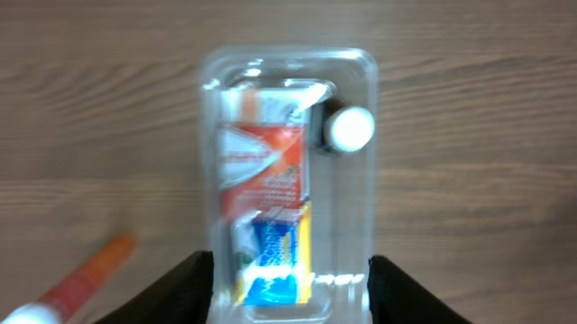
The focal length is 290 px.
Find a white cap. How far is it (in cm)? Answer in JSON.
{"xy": [349, 126], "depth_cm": 20.6}
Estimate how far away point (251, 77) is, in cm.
30.7
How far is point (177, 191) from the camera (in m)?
0.325
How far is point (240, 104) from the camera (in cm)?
27.4
